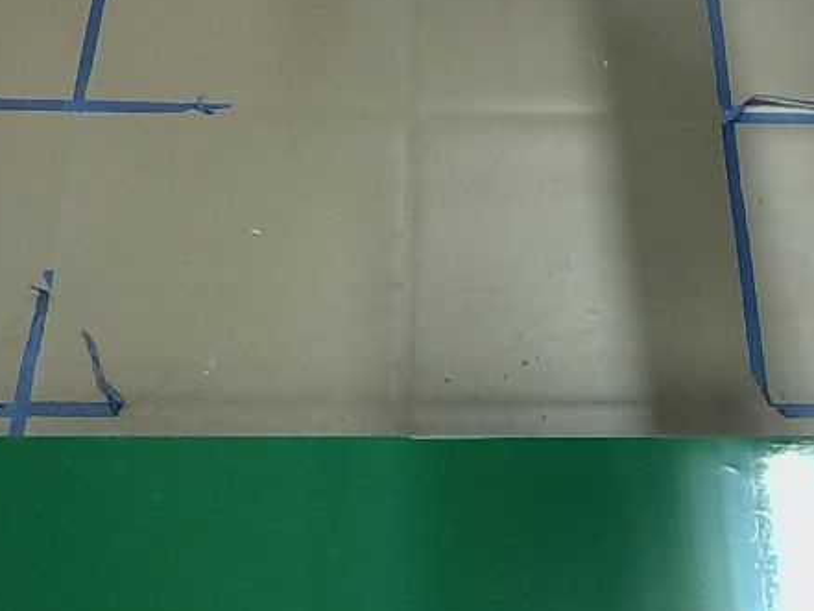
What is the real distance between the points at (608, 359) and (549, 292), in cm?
6.3
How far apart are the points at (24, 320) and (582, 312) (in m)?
0.38
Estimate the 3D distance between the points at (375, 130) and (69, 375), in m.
0.28
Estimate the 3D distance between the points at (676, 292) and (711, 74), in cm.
19.4
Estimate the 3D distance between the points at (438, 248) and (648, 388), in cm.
17.8
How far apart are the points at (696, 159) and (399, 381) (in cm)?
28.2
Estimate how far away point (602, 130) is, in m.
0.98
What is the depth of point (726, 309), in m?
0.90
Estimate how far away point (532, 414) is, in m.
0.86
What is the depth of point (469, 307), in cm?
89.5
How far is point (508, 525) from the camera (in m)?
0.75
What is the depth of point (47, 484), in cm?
74.6
